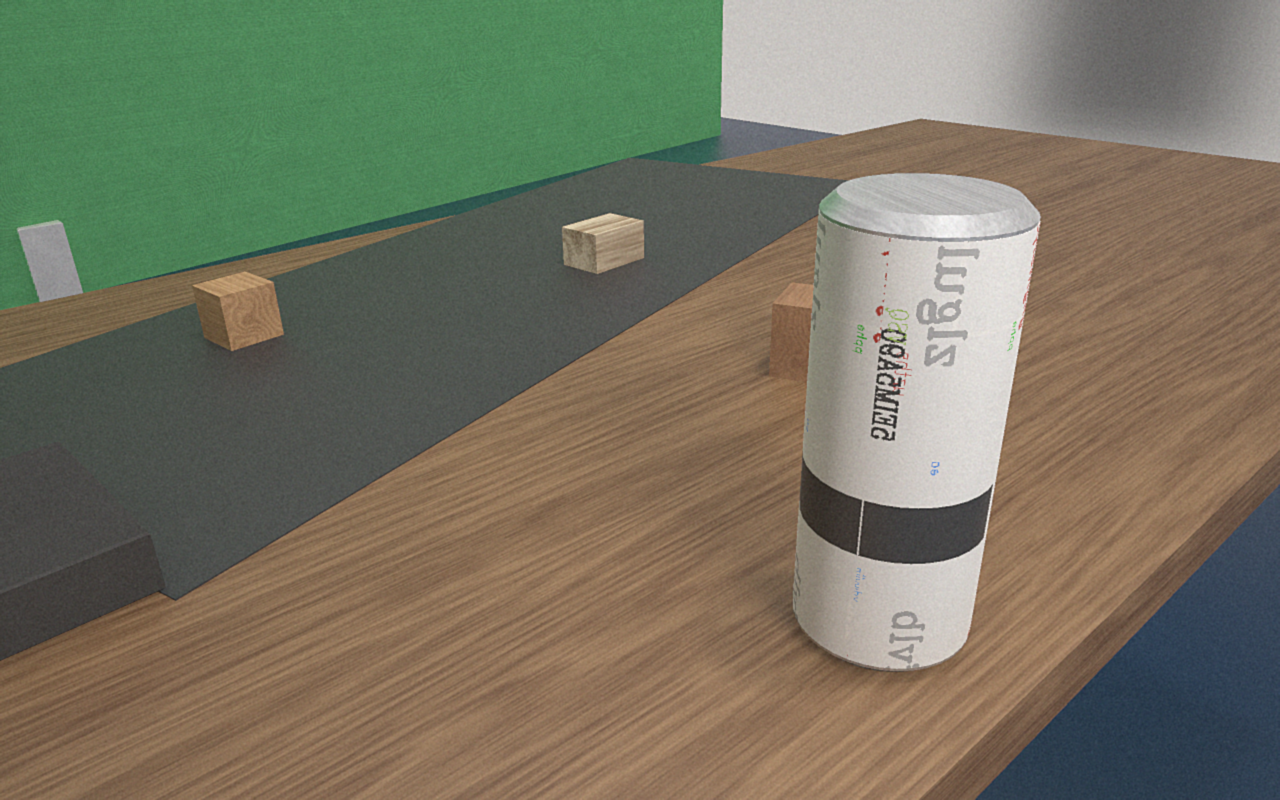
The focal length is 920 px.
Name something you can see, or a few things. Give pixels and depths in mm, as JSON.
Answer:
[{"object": "block", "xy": [603, 242], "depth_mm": 602}]

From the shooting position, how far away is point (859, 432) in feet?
0.77

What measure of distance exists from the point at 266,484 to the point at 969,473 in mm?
269

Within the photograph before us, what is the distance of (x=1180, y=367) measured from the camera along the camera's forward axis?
45.7 centimetres

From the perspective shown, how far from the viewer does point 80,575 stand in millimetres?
286

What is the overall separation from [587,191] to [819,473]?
611 millimetres

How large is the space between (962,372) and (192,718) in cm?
22.6

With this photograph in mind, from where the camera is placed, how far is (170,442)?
403mm

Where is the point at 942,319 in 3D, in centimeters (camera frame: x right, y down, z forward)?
(7.1, -1.9, 21.6)

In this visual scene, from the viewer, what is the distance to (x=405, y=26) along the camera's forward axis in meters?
3.84

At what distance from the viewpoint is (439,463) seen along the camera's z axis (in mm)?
383

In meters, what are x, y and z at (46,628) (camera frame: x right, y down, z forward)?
(-0.182, 0.070, 0.284)

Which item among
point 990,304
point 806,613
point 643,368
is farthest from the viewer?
point 643,368

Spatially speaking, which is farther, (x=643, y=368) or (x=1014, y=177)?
(x=1014, y=177)

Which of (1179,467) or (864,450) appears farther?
(1179,467)

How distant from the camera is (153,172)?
323.6 cm

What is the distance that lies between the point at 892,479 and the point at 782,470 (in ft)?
0.45

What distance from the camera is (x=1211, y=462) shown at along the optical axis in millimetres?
372
